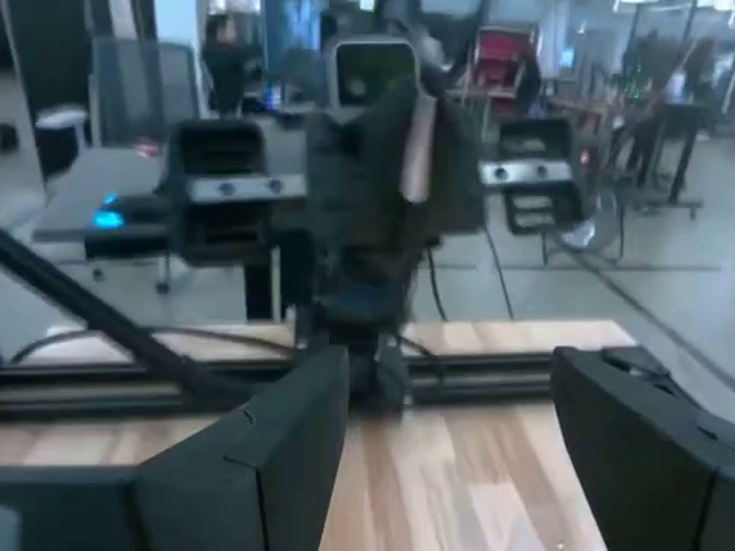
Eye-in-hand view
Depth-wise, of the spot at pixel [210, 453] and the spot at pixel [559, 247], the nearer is the spot at pixel [210, 453].
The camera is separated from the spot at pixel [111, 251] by 766 mm.
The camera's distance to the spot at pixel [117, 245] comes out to 764 mm.
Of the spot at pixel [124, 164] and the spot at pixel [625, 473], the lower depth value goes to the spot at pixel [625, 473].
